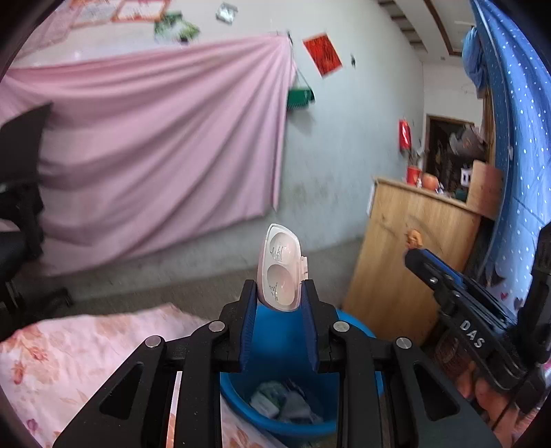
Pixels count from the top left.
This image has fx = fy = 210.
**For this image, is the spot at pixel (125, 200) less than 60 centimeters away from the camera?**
No

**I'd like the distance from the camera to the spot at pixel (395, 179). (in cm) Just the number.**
235.4

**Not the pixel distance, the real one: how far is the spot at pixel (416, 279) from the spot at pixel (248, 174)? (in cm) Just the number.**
91.3

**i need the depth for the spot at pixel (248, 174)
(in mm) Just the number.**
1072

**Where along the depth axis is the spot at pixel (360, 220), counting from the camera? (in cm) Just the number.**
205.3

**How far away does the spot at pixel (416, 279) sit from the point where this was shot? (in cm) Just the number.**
58.9

